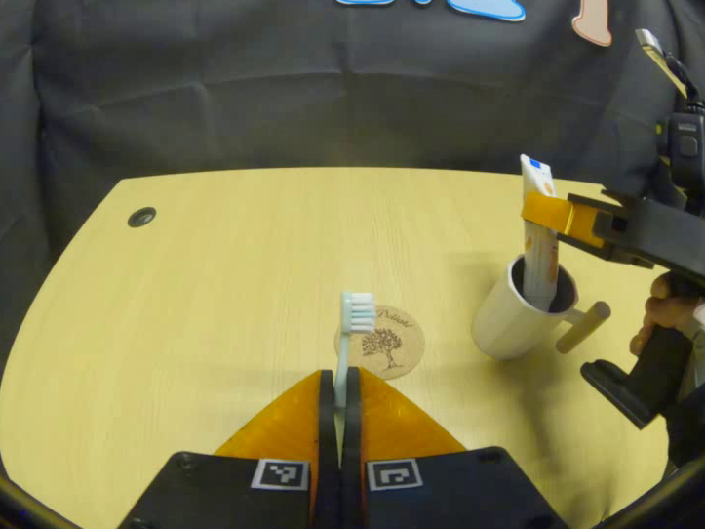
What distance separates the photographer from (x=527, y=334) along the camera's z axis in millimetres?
270

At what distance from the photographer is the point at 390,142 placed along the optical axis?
67.1cm

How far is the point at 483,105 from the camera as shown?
0.592 metres

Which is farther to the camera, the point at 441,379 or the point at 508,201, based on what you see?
the point at 508,201

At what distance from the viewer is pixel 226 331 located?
33.5 centimetres

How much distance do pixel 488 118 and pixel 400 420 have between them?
750 mm

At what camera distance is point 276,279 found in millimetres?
395

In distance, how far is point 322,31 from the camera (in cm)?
47.8

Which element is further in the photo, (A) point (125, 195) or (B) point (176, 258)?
(A) point (125, 195)

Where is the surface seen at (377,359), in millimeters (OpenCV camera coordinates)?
(28, 116, 321)

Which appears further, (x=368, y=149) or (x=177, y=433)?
(x=368, y=149)

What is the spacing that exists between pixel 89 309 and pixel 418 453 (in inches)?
19.03

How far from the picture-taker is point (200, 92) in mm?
550

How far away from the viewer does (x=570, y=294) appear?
26.5 centimetres

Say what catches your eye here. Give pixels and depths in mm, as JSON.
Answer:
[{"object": "pale wooden table", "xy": [222, 277], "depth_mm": 392}]

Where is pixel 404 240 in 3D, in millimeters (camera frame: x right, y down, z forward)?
(77, -40, 460)

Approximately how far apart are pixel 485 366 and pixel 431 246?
21.4 centimetres

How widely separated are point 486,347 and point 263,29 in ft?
2.491
